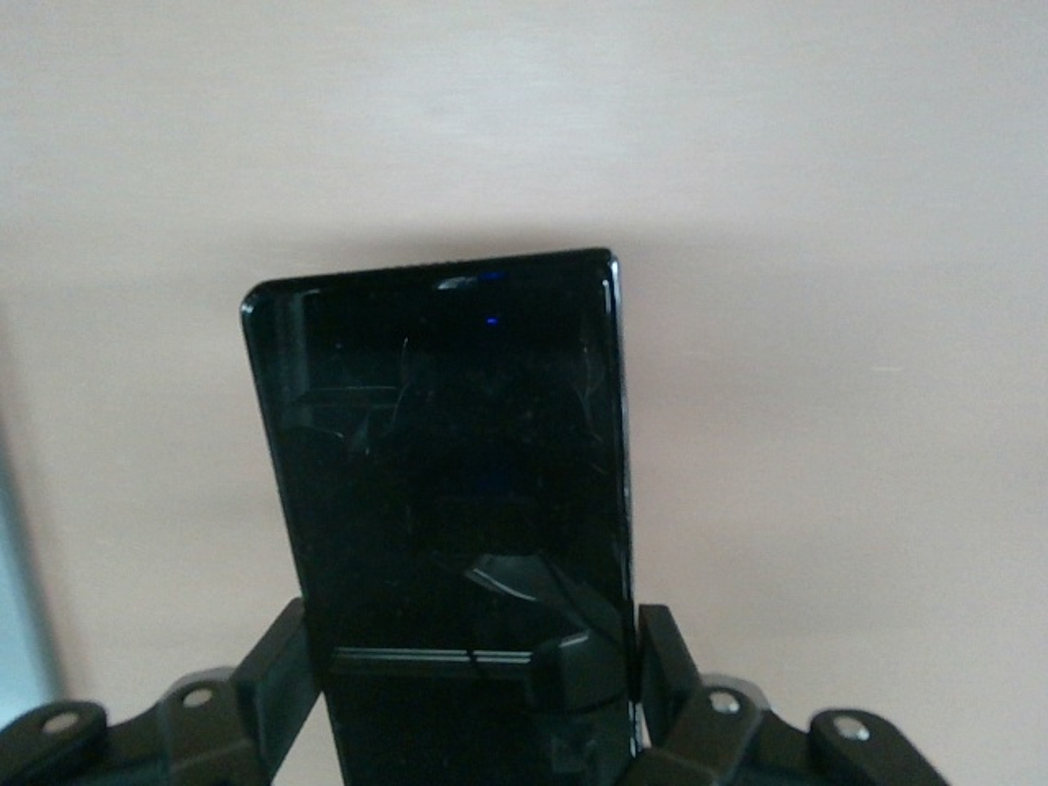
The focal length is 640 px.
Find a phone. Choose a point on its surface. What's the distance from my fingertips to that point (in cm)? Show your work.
Where the fingertips would meet: pixel (486, 626), depth ≈ 16.4 cm
Phone: pixel (442, 402), depth ≈ 12.0 cm
Forward = object depth − fingertip depth = 12.0 − 16.4 = -4.4 cm
Right of the fingertips ≈ -0.5 cm
Down from the fingertips ≈ -5.9 cm
Distance = √(forward² + right² + down²) = √((-4.4)² + (-0.5)² + (-5.9)²) = 7.4 cm
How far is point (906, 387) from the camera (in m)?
0.250
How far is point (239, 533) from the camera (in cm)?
26.6
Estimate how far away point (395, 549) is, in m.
0.129
